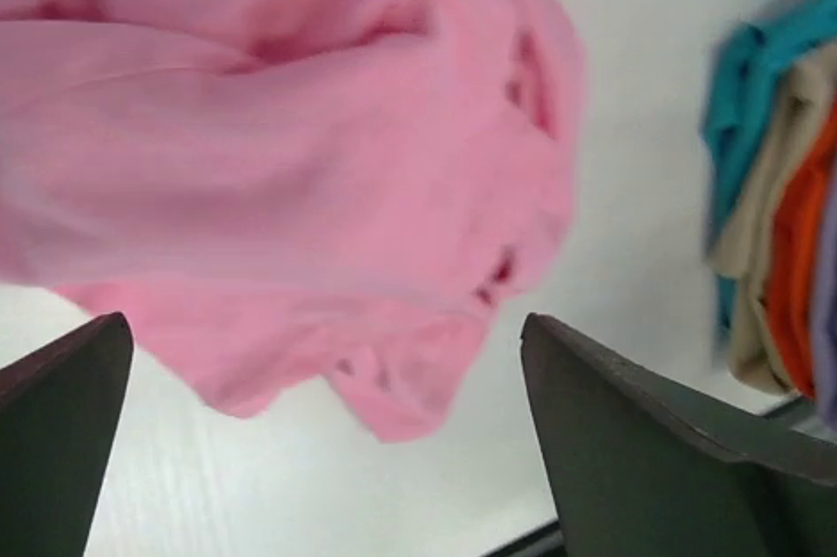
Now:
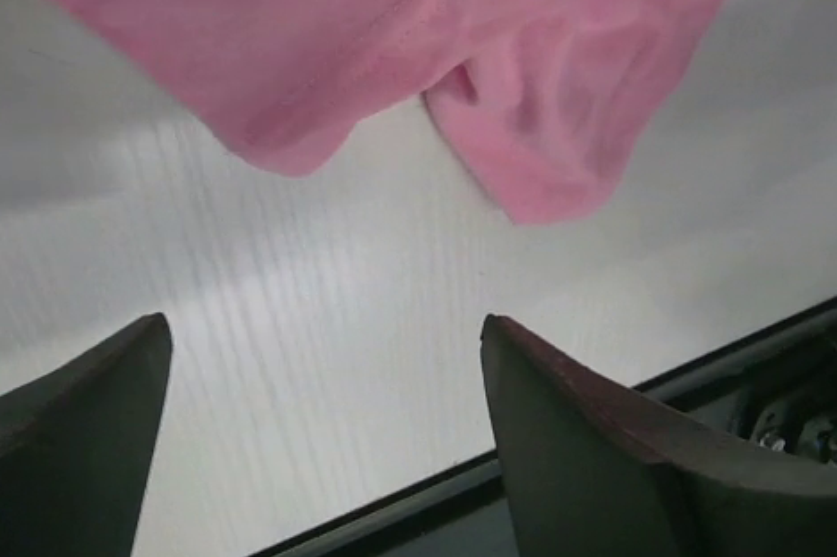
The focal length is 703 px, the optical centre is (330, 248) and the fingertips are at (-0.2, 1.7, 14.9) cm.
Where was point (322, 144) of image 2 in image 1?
[261, 400]
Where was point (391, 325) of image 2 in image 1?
[303, 511]
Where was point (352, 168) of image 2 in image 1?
[280, 414]
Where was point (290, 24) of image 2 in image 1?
[246, 337]
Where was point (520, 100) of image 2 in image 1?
[378, 372]
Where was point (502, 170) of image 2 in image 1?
[372, 409]
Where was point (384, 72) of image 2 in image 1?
[300, 363]
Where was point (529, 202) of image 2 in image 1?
[389, 428]
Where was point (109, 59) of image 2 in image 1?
[147, 360]
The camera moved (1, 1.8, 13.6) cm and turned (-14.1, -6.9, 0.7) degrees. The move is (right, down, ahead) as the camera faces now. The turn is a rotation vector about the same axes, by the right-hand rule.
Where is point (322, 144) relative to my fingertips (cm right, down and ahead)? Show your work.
In image 1: (261, 400)
Lens distortion: small
Corrected for the turn = (261, 400) rotated by (14.1, 6.9, -0.7) degrees = (348, 225)
Parallax in y = 225 - 144 = 81 px
Pixels from centre = 225 - 248 = -23 px
Depth = (focal length * move down - pixels from centre * move ahead) / parallax = (703 * 1.8 - (-23) * 13.6) / 81 = (1265.4 - (-312.8)) / 81 = 1578.2 / 81 = 19.5 cm
Right of the camera = (x - centre x) * depth / focal length = (322 - 330) * 19.5 / 703 = -0.2 cm
Down from the camera = (y - centre y) * depth / focal length = (144 - 248) * 19.5 / 703 = -2.9 cm
Offset = (right, down, depth) - fingertips = (-0.2, -2.9, 19.5) - (-0.2, 1.7, 14.9) = (0.0, -4.6, 4.6) cm
Between the fingers? no
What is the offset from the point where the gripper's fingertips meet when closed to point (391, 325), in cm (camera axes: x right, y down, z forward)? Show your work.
In image 1: (303, 511)
Lens distortion: small
Corrected for the turn = (303, 511) rotated by (14.1, 6.9, -0.7) degrees = (389, 327)
Parallax in x = 389 - 391 = -2 px, too small to triangulate
Depth by eye: about 24.1 cm
Right of the camera = (x - centre x) * depth / focal length = (391 - 330) * 24.1 / 703 = 2.1 cm
Down from the camera = (y - centre y) * depth / focal length = (325 - 248) * 24.1 / 703 = 2.6 cm
Offset = (right, down, depth) - fingertips = (2.1, 2.6, 24.1) - (-0.2, 1.7, 14.9) = (2.3, 0.9, 9.2) cm
Between the fingers? no
